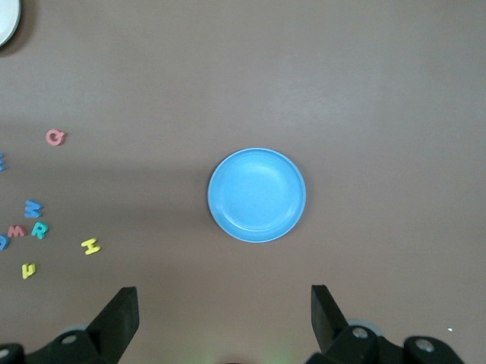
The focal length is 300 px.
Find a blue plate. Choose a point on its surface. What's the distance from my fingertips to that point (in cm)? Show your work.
Where the fingertips would meet: pixel (225, 290), depth ~ 16.4 cm
Blue plate: pixel (257, 186), depth ~ 61.5 cm
Forward = object depth - fingertip depth = 61.5 - 16.4 = 45.1 cm
Right of the fingertips ~ 3.6 cm
Down from the fingertips ~ -5.4 cm
Total distance = sqrt(forward**2 + right**2 + down**2) = sqrt(45.1**2 + 3.6**2 + (-5.4)**2) = 45.6 cm
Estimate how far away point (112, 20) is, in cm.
57.2
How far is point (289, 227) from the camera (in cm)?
61.2
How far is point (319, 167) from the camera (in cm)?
60.9
